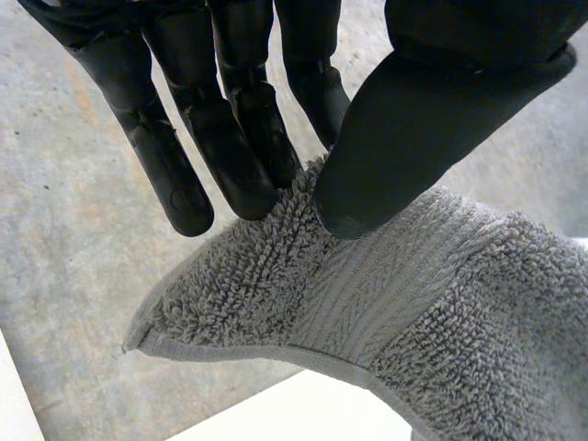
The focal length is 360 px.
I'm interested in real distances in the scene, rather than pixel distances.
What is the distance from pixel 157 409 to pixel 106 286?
0.760 ft

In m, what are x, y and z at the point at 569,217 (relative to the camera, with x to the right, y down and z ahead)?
(0.746, -0.017, 0.972)

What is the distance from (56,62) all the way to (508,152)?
0.991m

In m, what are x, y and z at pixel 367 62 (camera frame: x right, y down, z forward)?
(0.157, -0.350, 0.782)

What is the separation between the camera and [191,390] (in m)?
0.639

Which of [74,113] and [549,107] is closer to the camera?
[74,113]

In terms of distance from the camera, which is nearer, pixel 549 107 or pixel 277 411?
pixel 277 411

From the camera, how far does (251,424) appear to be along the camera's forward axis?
580 mm

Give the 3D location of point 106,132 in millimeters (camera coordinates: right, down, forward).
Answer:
(-321, -155, 609)

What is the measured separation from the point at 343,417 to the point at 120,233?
461 millimetres

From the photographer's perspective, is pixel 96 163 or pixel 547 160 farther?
pixel 547 160

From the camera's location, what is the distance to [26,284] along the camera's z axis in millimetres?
563

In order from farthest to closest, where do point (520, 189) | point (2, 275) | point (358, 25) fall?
point (520, 189), point (358, 25), point (2, 275)

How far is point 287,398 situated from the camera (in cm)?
62.7

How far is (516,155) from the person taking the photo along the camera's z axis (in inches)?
36.06

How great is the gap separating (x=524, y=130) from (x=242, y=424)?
0.952m

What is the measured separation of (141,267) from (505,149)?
34.95 inches

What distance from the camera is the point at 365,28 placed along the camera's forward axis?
78.6 centimetres

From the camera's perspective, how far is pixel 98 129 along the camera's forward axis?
606mm

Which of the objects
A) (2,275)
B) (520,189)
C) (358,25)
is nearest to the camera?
(2,275)

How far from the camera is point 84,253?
591 mm

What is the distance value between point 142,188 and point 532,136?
3.130ft

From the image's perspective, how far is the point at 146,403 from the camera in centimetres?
61.5
